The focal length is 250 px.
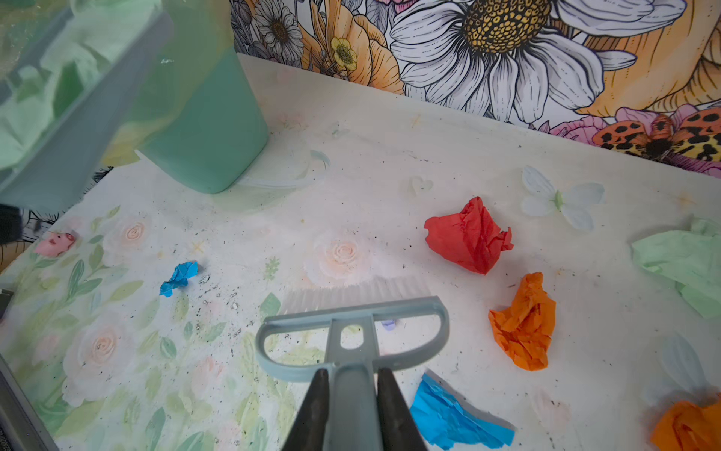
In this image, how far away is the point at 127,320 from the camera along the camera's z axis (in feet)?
1.228

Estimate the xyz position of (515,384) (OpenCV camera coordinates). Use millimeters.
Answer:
(176, 147, 272)

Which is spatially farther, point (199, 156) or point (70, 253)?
point (70, 253)

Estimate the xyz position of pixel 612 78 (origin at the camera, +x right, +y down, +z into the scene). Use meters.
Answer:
(0.338, -0.196, 0.330)

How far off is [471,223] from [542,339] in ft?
0.443

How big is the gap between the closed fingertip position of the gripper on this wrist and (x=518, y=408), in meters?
0.269

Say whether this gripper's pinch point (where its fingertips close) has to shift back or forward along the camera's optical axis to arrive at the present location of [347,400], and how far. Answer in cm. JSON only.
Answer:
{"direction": "back", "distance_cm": 1.8}

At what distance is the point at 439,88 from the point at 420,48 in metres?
0.072

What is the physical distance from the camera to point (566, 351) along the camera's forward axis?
278 millimetres

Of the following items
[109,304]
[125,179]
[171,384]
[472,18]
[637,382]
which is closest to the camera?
[637,382]

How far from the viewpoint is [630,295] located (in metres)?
0.292

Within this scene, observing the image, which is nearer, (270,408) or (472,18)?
(270,408)

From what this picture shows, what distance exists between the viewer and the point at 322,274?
0.359 m

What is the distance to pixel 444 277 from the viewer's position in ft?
1.090

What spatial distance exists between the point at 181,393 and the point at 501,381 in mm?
385

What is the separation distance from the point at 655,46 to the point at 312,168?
45.6 cm

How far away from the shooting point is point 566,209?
0.347 metres

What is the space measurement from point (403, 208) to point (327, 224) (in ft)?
0.391

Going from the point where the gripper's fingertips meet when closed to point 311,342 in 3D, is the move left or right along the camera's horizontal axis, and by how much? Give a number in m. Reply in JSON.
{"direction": "left", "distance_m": 0.052}

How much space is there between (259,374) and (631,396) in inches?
15.90

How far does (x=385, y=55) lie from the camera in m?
0.469

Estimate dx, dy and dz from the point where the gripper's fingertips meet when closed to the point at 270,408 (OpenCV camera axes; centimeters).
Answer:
(-9.7, 13.7, 20.3)

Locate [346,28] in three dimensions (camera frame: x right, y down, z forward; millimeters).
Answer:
(-12, -365, 468)

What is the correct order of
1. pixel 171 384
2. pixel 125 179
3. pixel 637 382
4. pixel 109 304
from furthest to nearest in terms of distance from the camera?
pixel 125 179
pixel 109 304
pixel 171 384
pixel 637 382

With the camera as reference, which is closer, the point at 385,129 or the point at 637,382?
the point at 637,382

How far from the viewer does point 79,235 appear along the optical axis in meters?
0.463

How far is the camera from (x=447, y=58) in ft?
1.365
